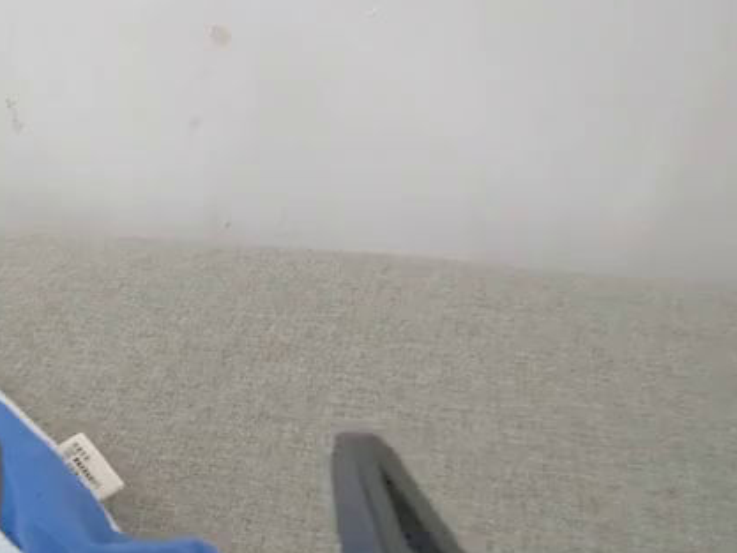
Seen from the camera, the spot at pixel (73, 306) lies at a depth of 0.319 metres.
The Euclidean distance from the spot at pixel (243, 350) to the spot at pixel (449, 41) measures 0.207 metres.
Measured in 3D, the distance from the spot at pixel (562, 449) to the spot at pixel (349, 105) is 0.249 metres.
